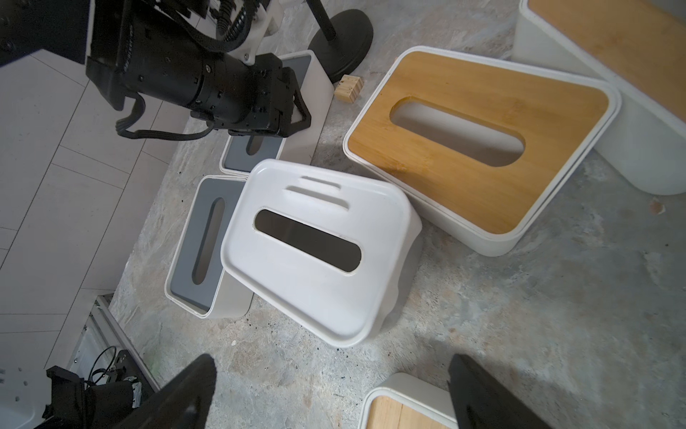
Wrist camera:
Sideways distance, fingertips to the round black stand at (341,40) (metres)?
right 0.011
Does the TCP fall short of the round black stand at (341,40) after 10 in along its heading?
Yes
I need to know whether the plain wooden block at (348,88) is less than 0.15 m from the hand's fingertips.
No
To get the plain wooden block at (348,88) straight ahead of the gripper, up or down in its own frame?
up
